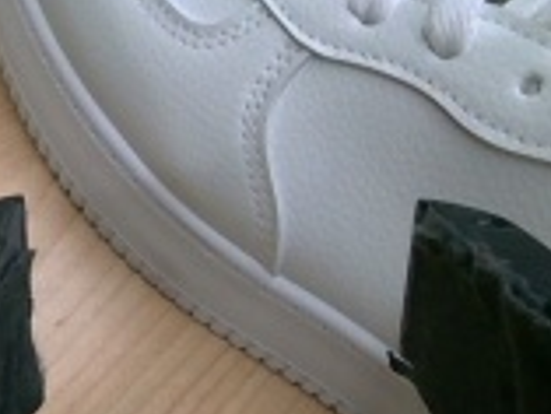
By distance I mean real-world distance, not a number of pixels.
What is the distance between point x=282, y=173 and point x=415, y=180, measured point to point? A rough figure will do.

26 mm.

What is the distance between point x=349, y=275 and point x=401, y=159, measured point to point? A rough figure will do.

26 mm.

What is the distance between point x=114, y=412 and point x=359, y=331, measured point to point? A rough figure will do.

57 mm.

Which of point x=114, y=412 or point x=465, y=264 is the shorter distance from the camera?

Point x=465, y=264.

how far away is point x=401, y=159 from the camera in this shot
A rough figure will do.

152 mm.

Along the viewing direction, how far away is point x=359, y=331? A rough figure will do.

164 mm.

